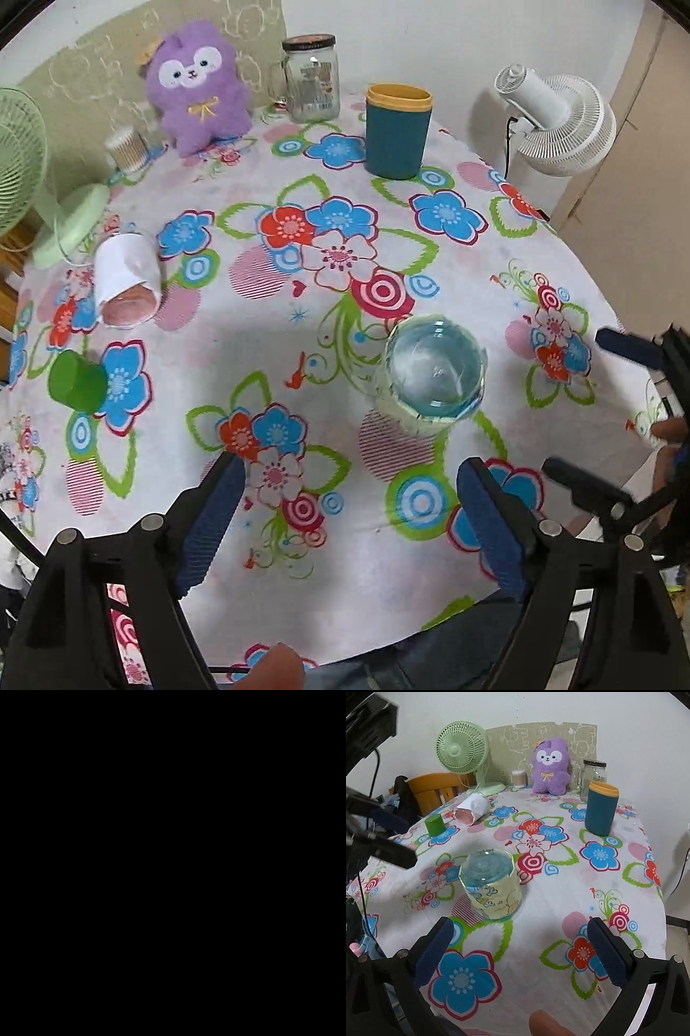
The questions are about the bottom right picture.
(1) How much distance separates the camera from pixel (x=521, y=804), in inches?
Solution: It's roughly 19.2 in from the lens.
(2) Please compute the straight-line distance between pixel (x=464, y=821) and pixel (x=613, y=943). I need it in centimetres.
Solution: ~41.8 cm
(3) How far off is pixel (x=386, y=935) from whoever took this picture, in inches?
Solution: Maybe 7.2 in.
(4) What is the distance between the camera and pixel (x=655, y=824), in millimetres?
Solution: The depth is 489 mm.
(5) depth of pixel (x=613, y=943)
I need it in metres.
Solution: I'd say 0.070 m.
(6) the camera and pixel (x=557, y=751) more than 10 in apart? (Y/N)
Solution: Y.
